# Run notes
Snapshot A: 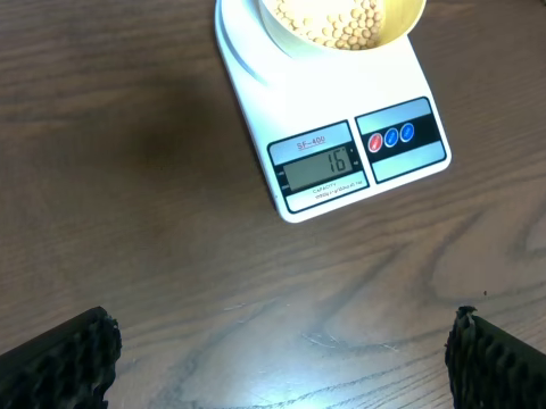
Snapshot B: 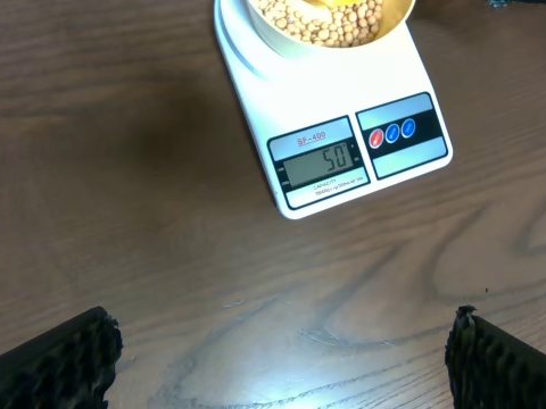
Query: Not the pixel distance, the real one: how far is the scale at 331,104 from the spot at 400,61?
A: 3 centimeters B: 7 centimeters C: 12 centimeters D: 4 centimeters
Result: B
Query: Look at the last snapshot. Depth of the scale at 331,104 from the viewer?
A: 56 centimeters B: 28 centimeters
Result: B
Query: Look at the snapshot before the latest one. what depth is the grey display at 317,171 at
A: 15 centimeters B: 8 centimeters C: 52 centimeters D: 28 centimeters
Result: D
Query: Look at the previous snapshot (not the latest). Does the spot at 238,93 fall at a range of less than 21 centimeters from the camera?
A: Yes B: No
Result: B
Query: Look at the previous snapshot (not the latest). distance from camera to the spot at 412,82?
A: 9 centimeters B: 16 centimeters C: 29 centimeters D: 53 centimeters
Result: C
